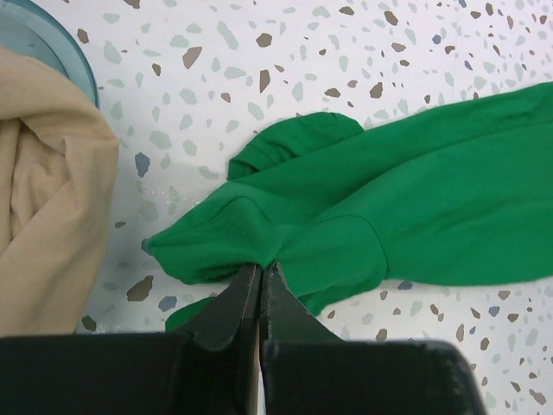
As far as I can tell, the beige t-shirt @ (43, 181) is 18.7 centimeters from the camera.
From the lens, the spot at (203, 392) is about 4.6 centimeters away.
The distance from the camera to the spot at (52, 54) comes out to 20.9 centimeters.
The spot at (386, 160) appears at a camera distance of 36.1 centimeters.
The camera is separated from the spot at (455, 146) by 39.4 centimeters.
The spot at (386, 321) appears at a camera distance of 35.7 centimeters.
The distance separating the beige t-shirt @ (43, 181) and the spot at (386, 160) is roughly 30.4 centimeters.
The camera sees the spot at (419, 296) at a depth of 37.4 centimeters.
